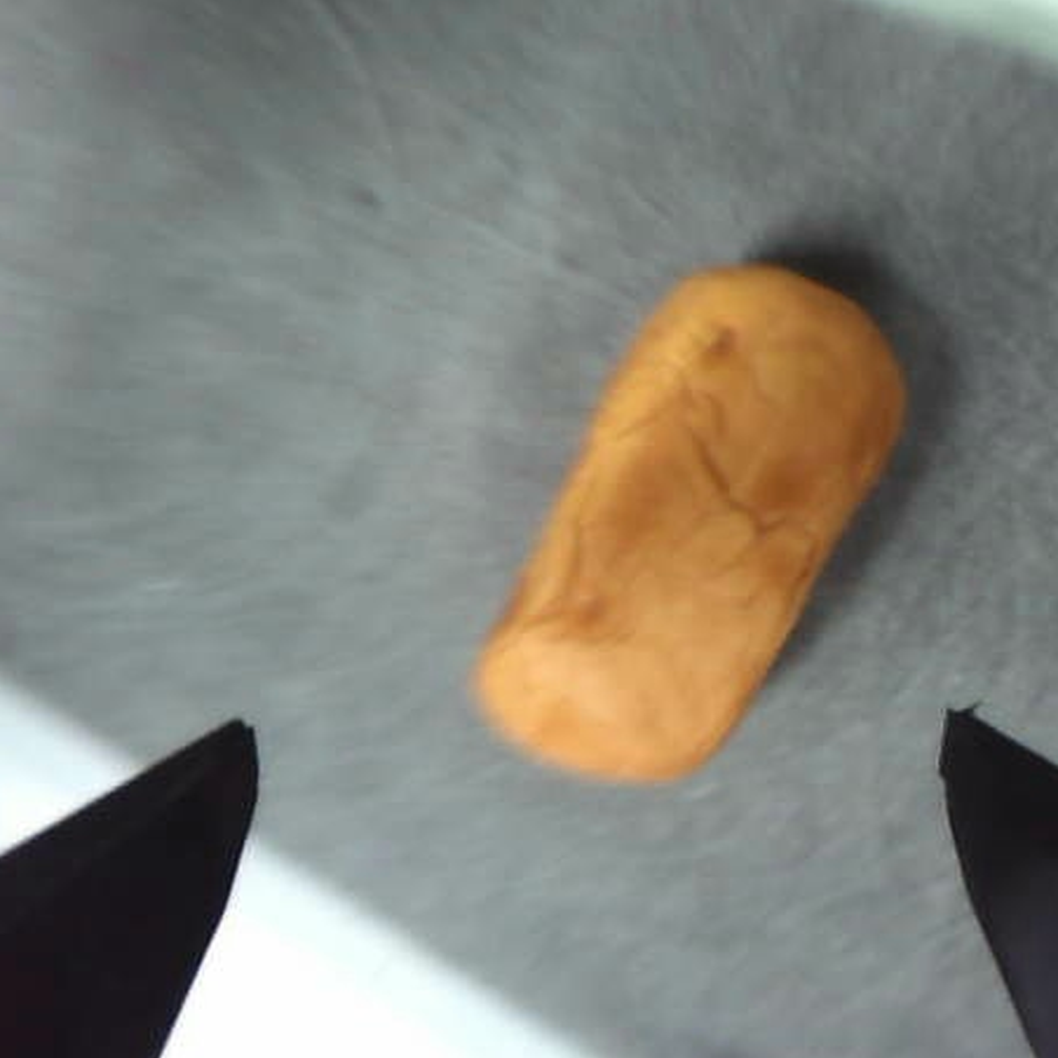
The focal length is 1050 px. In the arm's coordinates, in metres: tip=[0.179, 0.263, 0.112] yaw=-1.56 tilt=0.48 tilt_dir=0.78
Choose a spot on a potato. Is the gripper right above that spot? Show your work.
Potato: pixel (695, 526)
Where the gripper would land: (699, 680)
Gap right in the picture ~ -0.001 m
Gap up in the picture ~ 0.024 m
Picture right, in the arm's axes = (cos(yaw), sin(yaw)) = (cos(-1.56), sin(-1.56)) = (0.011, -1.000)
Picture up, in the arm's axes = (-sin(yaw), cos(yaw)) = (1.000, 0.011)
Move = gap right * picture right + gap up * picture up = -0.001 * (0.011, -1.000) + 0.024 * (1.000, 0.011) = (0.024, 0.001) m
Goal = tip + move = (0.179, 0.263) + (0.024, 0.001) = (0.203, 0.264) m
Distance to move = sqrt(0.024**2 + 0.001**2) = 0.024 m
Lined up (within 0.02 m)? 0.024 >= 0.02, so no
